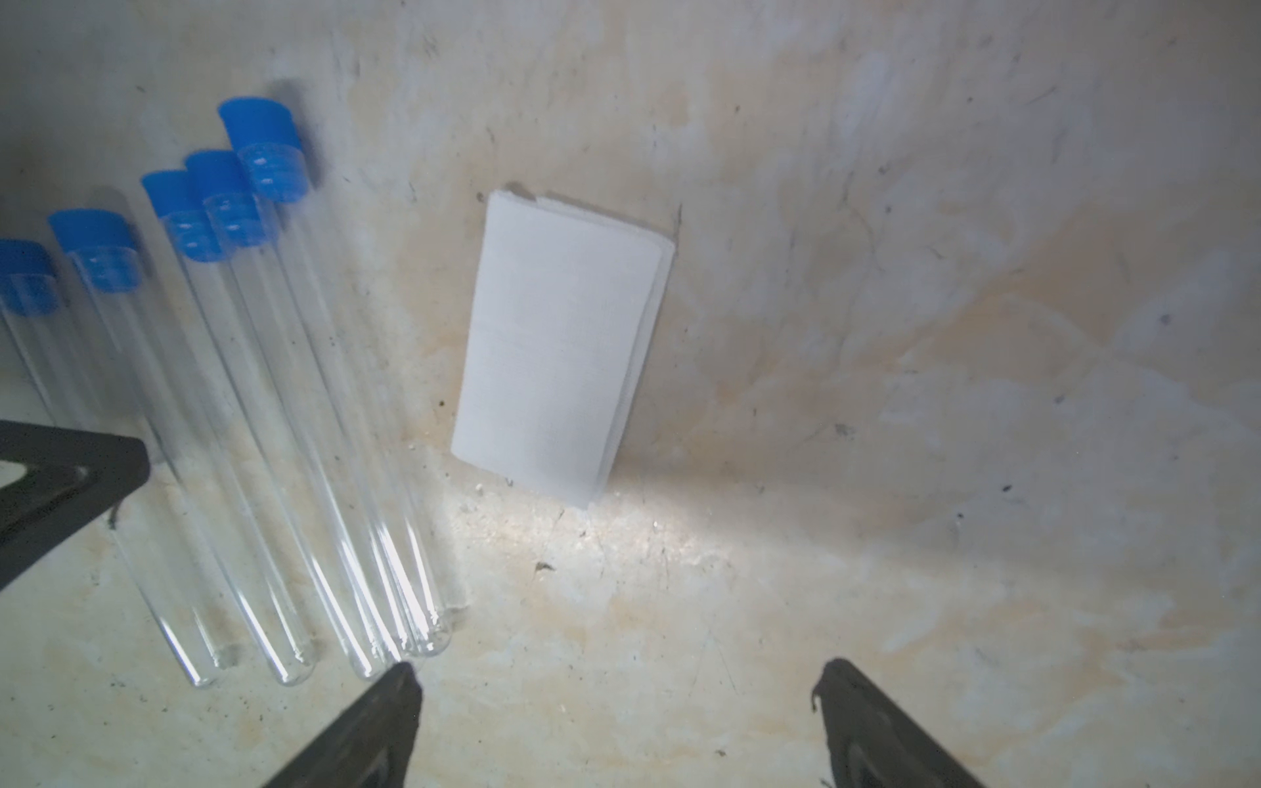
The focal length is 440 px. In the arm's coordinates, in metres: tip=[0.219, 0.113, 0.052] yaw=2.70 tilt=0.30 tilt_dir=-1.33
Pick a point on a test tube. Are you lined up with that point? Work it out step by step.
Test tube: at (273, 622)
Spot straight below the gripper: (652, 561)
Offset right in the picture ≈ -0.147 m
Offset up in the picture ≈ -0.040 m
Picture right, in the arm's axes = (cos(yaw), sin(yaw)) = (cos(2.70), sin(2.70)) = (-0.904, 0.427)
Picture up, in the arm's axes = (-sin(yaw), cos(yaw)) = (-0.427, -0.904)
Move = offset right × picture right + offset up × picture up = -0.147 × (-0.904, 0.427) + (-0.040) × (-0.427, -0.904) = (0.150, -0.027) m
Goal = tip + move = (0.219, 0.113) + (0.150, -0.027) = (0.369, 0.086) m
Distance to move = √(0.150² + (-0.027)²) = 0.152 m
Lined up (within 0.02 m)? 0.152 ≥ 0.02, so no
